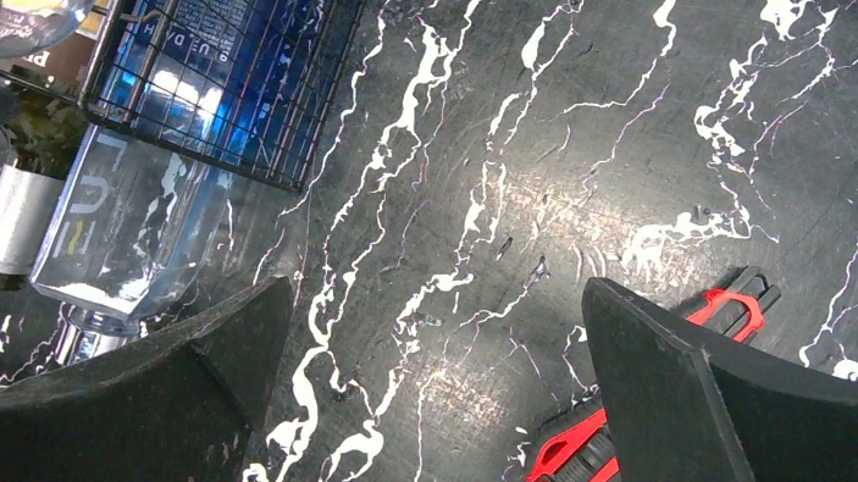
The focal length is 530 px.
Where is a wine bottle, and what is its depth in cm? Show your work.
Pixel: (44, 133)
Endpoints: (4, 290), (50, 96)
Size in the image = √((50 - 4)² + (290 - 96)²) = 199 px
Physical size ≈ 11.2 cm
Depth = focal length · physical size / size in the image = 530 · 11.2 / 199 = 29.8 cm
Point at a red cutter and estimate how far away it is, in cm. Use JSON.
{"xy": [573, 475], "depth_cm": 25.0}
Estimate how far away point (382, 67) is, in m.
0.316
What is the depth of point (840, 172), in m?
0.257
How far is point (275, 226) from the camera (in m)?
0.319
